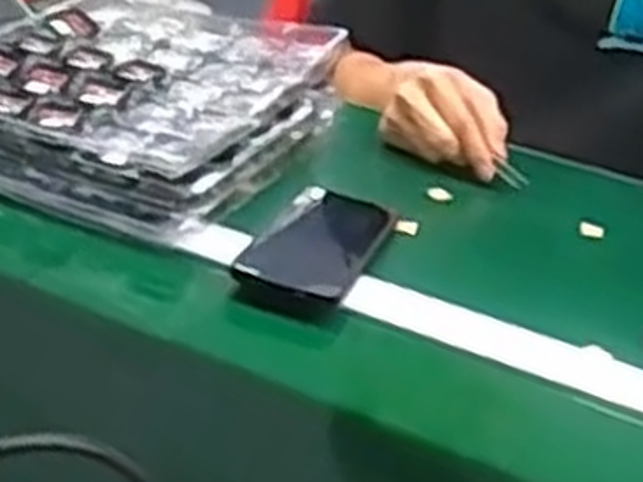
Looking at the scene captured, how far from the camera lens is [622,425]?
751 mm

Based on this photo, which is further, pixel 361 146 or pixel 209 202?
pixel 361 146

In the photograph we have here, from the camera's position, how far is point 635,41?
1144 mm

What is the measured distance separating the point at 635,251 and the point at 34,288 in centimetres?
44.7

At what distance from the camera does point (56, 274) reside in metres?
0.875

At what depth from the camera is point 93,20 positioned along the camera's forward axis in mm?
1070

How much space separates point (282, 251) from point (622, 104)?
47.7 cm

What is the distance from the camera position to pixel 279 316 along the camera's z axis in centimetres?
83.4

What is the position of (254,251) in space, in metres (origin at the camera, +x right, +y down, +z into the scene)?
(-0.045, 0.007, 0.826)

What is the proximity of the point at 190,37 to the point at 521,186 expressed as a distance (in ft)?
1.060

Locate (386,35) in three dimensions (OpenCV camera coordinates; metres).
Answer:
(0.063, -0.204, 1.228)

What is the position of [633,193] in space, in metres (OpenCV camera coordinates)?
(0.259, -0.040, 1.067)

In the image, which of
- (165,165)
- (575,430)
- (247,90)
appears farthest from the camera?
(247,90)

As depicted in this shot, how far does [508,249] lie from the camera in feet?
3.047

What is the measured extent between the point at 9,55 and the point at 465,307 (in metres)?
0.421

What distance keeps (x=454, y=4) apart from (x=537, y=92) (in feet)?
0.372

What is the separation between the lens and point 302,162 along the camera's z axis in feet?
3.287

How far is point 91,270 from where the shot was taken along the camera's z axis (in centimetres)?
88.1

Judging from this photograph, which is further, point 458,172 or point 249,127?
point 458,172

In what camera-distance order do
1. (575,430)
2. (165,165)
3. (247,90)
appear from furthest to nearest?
(247,90) → (165,165) → (575,430)

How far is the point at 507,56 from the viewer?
1.176 metres

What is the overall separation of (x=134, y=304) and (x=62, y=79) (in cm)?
20.1
